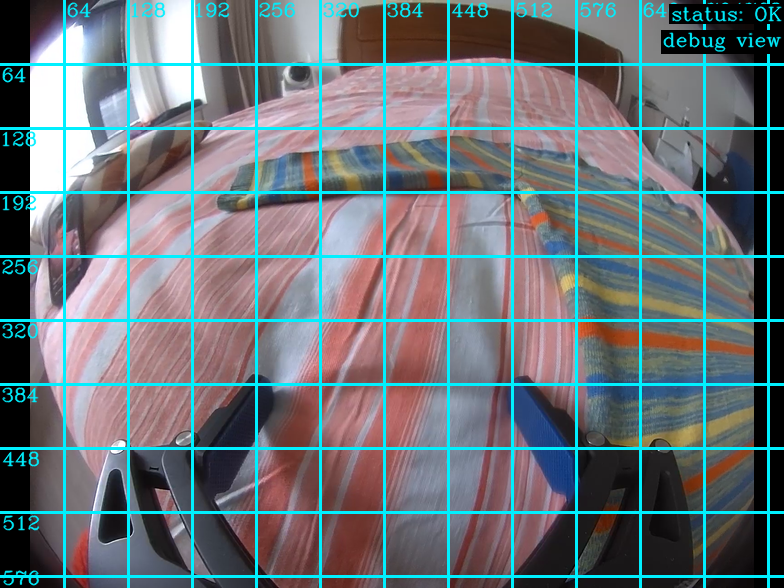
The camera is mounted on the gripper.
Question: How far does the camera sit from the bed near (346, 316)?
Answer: About 11.9 cm.

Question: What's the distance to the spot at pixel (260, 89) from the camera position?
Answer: About 154.3 cm.

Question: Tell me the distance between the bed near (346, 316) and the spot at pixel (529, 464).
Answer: About 9.4 cm.

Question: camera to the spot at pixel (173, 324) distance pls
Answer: About 11.3 cm.

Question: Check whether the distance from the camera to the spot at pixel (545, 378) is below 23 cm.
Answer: Yes.

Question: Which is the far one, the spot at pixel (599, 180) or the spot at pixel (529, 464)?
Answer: The spot at pixel (599, 180).

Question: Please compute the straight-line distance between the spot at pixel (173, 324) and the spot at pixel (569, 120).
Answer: About 109.5 cm.

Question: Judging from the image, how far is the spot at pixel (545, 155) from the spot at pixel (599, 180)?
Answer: About 7.9 cm.

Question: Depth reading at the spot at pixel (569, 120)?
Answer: About 65.2 cm.

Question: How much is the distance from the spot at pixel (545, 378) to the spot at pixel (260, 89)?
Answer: About 245.3 cm.

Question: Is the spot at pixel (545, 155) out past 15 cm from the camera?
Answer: Yes.

